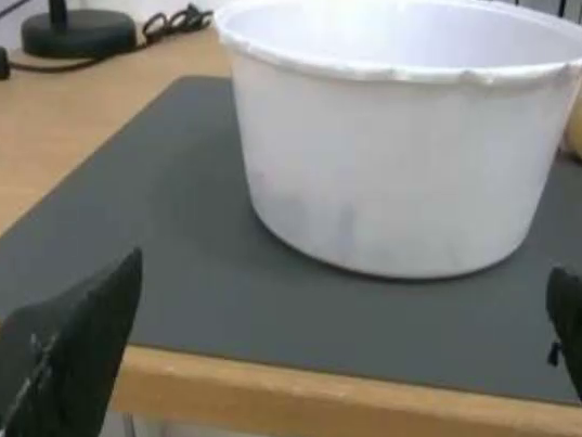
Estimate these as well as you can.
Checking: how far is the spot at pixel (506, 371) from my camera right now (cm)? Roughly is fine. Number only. 24
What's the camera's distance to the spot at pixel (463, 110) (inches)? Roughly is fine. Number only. 10
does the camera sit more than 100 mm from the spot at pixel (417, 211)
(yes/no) Yes
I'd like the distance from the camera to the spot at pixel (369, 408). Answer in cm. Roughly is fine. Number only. 23
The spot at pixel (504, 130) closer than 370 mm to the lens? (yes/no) Yes
